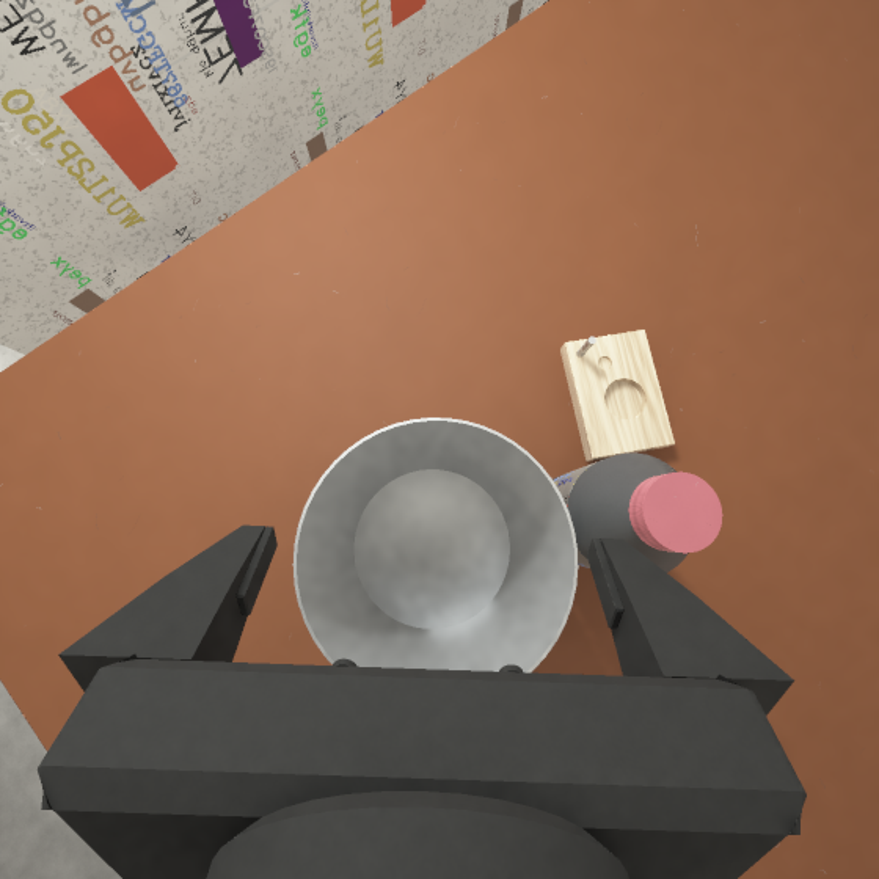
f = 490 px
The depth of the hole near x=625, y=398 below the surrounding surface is 7 millimeters.
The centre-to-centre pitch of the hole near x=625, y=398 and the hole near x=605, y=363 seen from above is 26 millimeters.
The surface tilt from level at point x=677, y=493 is 0 degrees.
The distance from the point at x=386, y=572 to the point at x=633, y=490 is 158 millimeters.
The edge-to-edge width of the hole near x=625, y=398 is 27 millimeters.
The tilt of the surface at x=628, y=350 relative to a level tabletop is 0 degrees.
